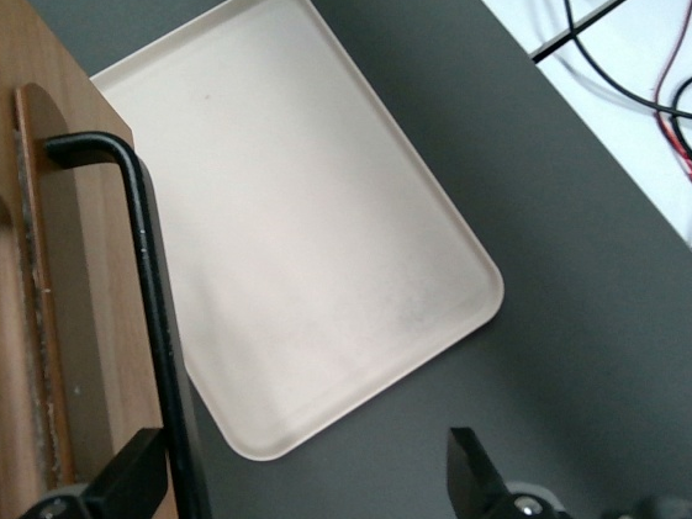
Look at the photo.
> Point to the handle bar, then give the depth in centimetres. (Use n/a if it's out of view.)
154,296, 14.5 cm
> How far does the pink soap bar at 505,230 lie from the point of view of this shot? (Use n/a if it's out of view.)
n/a
> depth of pixel 58,291
14.4 cm
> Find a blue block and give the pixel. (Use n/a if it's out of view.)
n/a
> For this image, determine the depth of pixel 608,168.
43.6 cm
